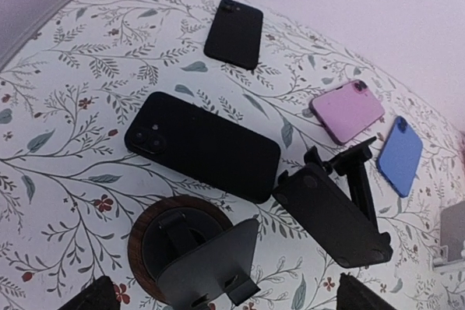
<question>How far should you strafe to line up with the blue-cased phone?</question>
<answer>24.9 cm right</answer>
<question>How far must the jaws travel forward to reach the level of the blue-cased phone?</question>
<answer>23.8 cm</answer>
